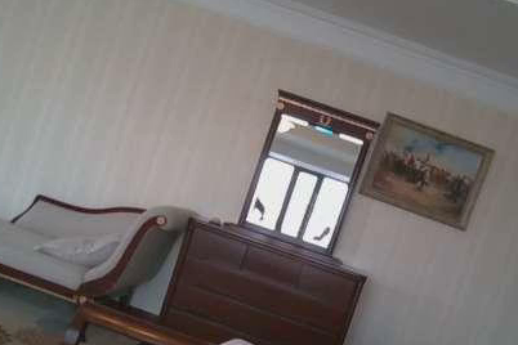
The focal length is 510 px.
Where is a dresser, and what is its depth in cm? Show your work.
Position in the image: (253, 287)
Edge pixels: (176, 269), (347, 328)
Size in pixels = sqrt((347 - 176)**2 + (328 - 269)**2) = 181 px
Physical size ~ 112.7 cm
Distance from the camera = focal length * physical size / size in pixels = 510 * 112.7 / 181 = 317.6 cm
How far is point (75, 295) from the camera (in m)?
2.88
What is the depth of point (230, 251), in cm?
314.1
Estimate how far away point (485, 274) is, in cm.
360.7
